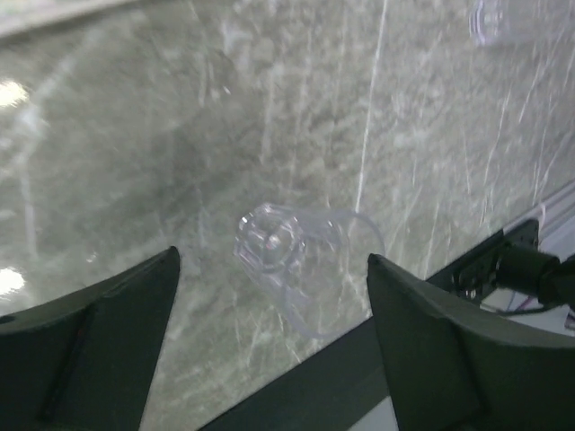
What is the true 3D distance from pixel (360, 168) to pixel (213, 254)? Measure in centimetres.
roughly 15.9 centimetres
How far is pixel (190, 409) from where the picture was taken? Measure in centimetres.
Estimated at 28.6 centimetres.
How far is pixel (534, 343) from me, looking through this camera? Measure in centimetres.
The depth is 5.4 centimetres.
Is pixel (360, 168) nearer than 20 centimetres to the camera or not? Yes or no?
no
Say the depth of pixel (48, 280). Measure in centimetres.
Somewhere near 21.5 centimetres.
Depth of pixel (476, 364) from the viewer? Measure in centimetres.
About 6.3 centimetres.
